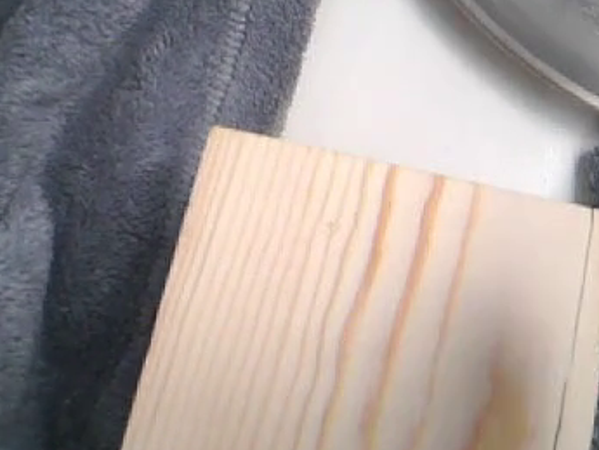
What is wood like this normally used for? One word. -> Building
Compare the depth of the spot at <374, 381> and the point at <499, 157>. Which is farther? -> The point at <499, 157>
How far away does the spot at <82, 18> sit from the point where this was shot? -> 8.9 inches
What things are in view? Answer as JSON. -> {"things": ["pale wooden board or block", "blue-grey fluffy fabric", "white surface", "grey object with a curved rim"]}
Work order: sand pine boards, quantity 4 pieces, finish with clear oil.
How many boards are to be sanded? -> The work order calls for 4 pieces to be sanded.
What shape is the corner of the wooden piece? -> Roughly a right angle
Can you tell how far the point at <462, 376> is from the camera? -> 6.1 inches
